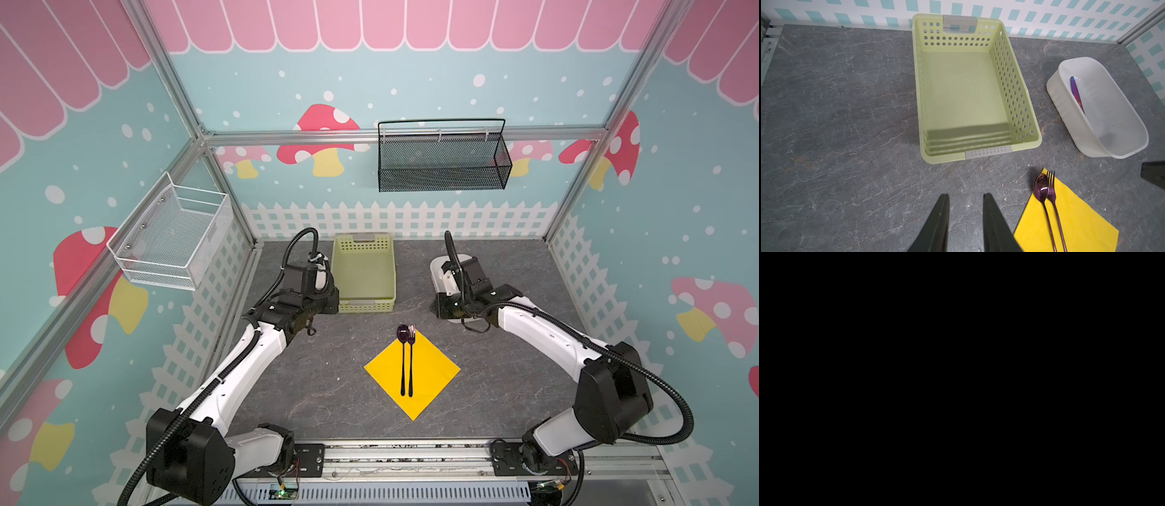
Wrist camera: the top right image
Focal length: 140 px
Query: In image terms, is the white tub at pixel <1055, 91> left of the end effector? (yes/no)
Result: No
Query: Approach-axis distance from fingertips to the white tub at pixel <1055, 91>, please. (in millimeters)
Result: Approx. 294 millimetres
